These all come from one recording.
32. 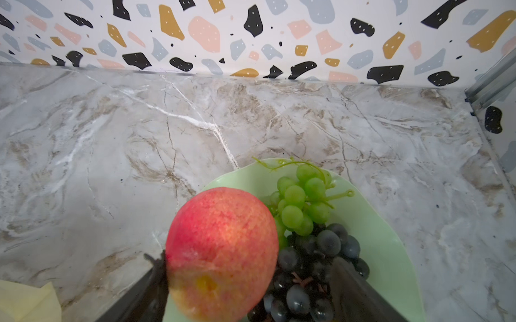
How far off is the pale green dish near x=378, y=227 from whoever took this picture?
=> The distance from the camera to the pale green dish near x=378, y=227 is 18.1 cm.
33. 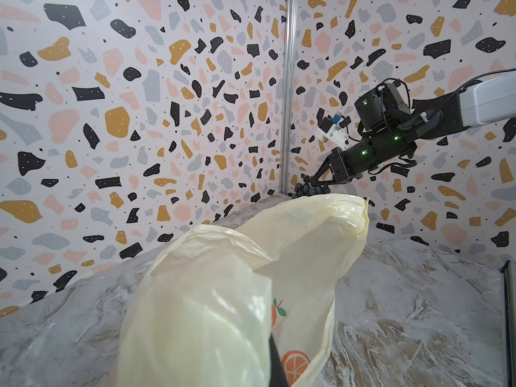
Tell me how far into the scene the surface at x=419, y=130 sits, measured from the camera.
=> The depth of the surface at x=419, y=130 is 37.4 cm.
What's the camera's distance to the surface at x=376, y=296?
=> The z-distance from the camera to the surface at x=376, y=296 is 47.5 cm.
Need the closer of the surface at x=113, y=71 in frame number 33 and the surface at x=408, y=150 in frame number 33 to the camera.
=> Between the surface at x=113, y=71 in frame number 33 and the surface at x=408, y=150 in frame number 33, the one closer to the camera is the surface at x=408, y=150 in frame number 33.
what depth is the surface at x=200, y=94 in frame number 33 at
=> The image puts the surface at x=200, y=94 in frame number 33 at a depth of 63.9 cm.
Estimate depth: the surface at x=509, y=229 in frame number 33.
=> The distance from the camera to the surface at x=509, y=229 in frame number 33 is 58.3 cm.
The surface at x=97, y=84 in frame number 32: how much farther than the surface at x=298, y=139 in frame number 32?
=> From the viewpoint, the surface at x=97, y=84 in frame number 32 is farther than the surface at x=298, y=139 in frame number 32 by approximately 6.7 cm.
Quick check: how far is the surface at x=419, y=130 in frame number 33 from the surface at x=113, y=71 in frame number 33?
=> Going straight from the surface at x=419, y=130 in frame number 33 to the surface at x=113, y=71 in frame number 33 covers 61.5 cm.
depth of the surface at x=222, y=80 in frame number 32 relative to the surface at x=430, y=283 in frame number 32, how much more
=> Relative to the surface at x=430, y=283 in frame number 32, the surface at x=222, y=80 in frame number 32 is further back by 14.8 cm.
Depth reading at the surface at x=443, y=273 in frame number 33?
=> Looking through the camera, the surface at x=443, y=273 in frame number 33 is about 54.7 cm away.
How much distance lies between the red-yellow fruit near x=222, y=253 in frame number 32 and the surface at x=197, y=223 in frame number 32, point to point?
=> The real-world distance between the red-yellow fruit near x=222, y=253 in frame number 32 and the surface at x=197, y=223 in frame number 32 is approximately 1.7 cm.
